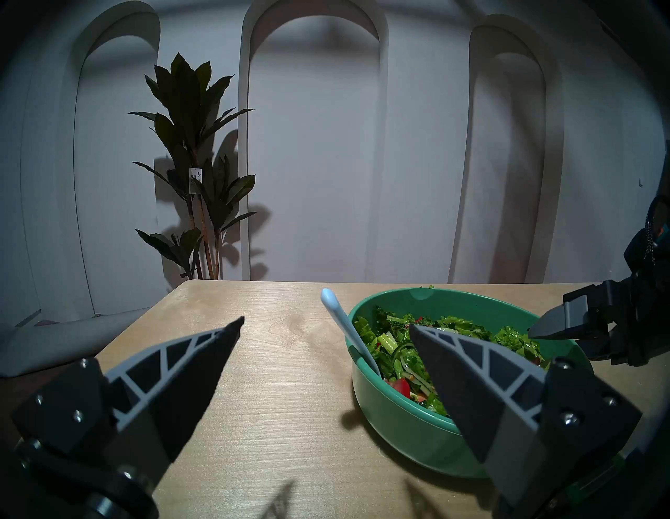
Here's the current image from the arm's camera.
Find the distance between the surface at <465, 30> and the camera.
1219 millimetres
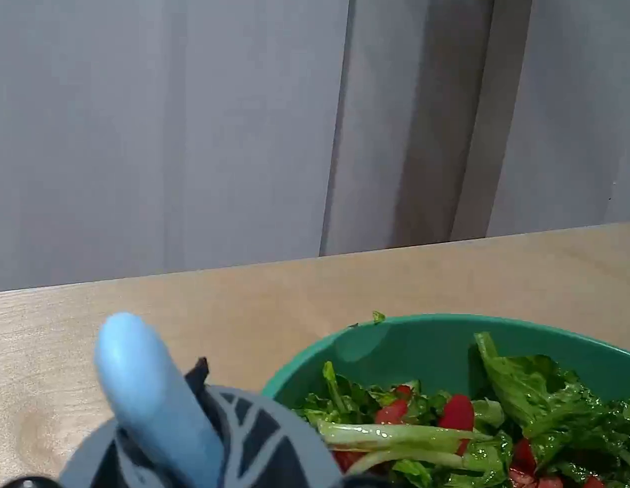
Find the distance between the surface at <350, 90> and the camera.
1786 millimetres
